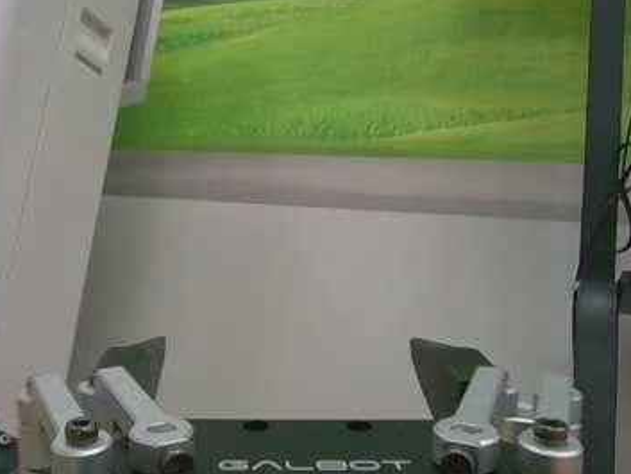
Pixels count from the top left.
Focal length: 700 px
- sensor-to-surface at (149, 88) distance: 125.2 cm
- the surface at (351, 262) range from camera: 108.8 cm
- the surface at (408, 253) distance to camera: 106.7 cm
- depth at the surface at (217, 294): 114.2 cm
